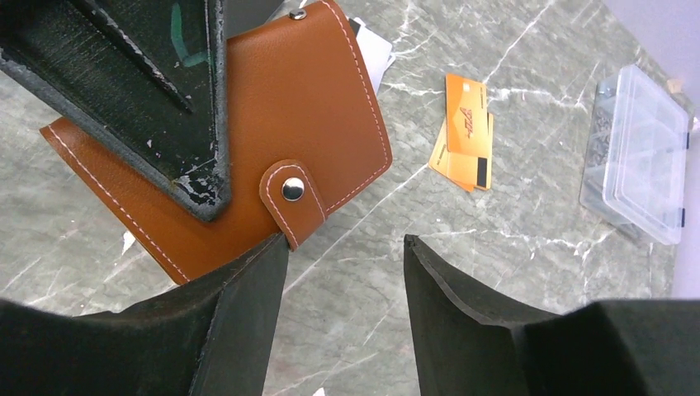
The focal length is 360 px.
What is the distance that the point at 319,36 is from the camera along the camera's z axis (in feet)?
0.43

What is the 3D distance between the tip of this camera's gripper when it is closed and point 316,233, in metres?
0.14

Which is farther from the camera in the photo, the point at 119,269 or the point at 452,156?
the point at 452,156

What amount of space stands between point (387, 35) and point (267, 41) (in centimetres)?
26.3

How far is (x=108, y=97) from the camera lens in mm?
97

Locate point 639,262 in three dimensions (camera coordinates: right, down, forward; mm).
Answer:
(376, 88, 470)

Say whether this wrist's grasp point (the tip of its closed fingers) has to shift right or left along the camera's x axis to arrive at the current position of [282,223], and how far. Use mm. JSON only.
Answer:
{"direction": "left", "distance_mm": 23}

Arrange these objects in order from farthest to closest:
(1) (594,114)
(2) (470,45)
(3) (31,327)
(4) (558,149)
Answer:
(1) (594,114) → (4) (558,149) → (2) (470,45) → (3) (31,327)

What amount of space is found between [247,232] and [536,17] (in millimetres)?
493

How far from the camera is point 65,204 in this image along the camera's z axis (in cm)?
22.6

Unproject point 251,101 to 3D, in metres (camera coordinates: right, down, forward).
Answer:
(-0.037, -0.033, 0.124)

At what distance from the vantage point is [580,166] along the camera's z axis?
45.0cm

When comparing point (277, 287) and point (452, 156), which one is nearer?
point (277, 287)

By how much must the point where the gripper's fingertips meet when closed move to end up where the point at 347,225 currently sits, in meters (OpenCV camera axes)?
(-0.002, 0.006, 0.155)

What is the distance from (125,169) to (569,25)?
22.62 inches

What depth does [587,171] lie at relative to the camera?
0.45m

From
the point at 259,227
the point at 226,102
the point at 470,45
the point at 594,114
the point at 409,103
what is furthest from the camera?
the point at 594,114

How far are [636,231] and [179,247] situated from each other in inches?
21.60

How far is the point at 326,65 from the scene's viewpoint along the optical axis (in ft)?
0.44

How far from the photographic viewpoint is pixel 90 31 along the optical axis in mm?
91

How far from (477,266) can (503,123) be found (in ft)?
0.55

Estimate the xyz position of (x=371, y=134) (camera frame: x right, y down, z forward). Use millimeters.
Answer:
(6, -27, 155)

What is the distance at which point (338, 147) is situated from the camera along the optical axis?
14.7cm

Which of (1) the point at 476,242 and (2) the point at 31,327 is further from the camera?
(1) the point at 476,242

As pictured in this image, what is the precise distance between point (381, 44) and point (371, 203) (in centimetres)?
15.5

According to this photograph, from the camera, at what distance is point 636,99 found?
457 mm

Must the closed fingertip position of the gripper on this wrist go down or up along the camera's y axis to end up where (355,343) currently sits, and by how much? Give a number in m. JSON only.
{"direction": "down", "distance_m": 0.101}
